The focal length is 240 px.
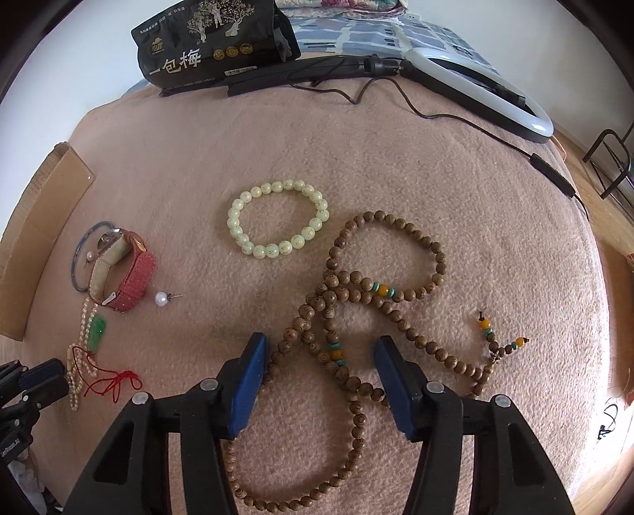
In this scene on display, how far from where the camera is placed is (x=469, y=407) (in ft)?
0.212

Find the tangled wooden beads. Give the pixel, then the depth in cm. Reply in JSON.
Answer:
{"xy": [380, 293], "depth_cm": 12.2}

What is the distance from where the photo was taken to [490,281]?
123mm

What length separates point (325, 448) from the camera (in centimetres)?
9.7

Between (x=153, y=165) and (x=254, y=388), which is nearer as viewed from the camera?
(x=254, y=388)

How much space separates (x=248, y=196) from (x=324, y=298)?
0.279ft

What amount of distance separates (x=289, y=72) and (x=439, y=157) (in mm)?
188

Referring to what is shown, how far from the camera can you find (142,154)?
190mm

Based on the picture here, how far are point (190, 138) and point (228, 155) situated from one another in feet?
0.223

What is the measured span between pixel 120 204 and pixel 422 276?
0.839ft

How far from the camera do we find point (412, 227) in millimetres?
133

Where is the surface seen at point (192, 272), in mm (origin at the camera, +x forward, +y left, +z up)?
(135, 77, 2)

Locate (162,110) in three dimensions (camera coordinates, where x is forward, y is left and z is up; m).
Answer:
(0.229, 0.219, 0.230)

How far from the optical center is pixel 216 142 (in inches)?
7.13

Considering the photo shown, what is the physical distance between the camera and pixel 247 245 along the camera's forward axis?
133mm

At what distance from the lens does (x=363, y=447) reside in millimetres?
96

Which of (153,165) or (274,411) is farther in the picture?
(153,165)
